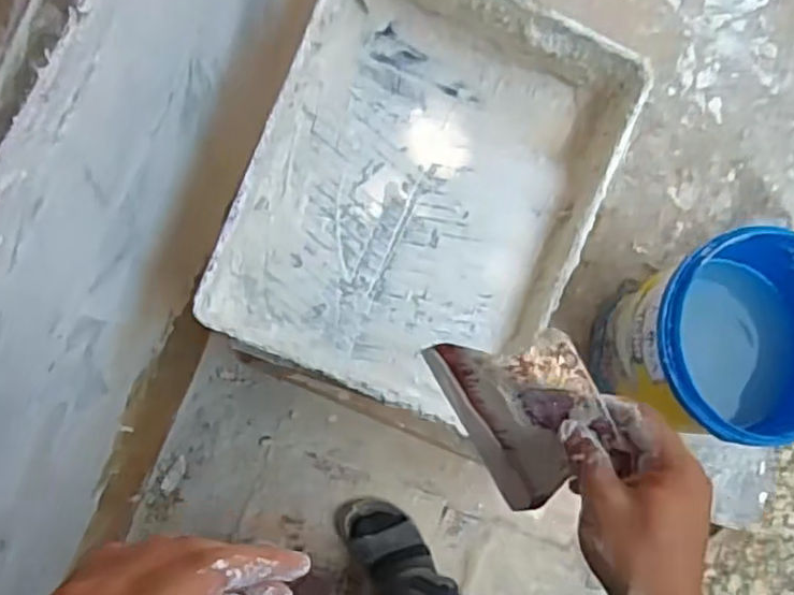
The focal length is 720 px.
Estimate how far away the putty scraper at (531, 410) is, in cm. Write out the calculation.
Endpoints: (441, 342), (536, 510)
Actual size ≈ 11.4 cm
Apparent size = √((536 − 441)² + (510 − 342)²) = 193 px
Distance = focal length × actual size / apparent size = 720 × 11.4 / 193 = 42.5 cm
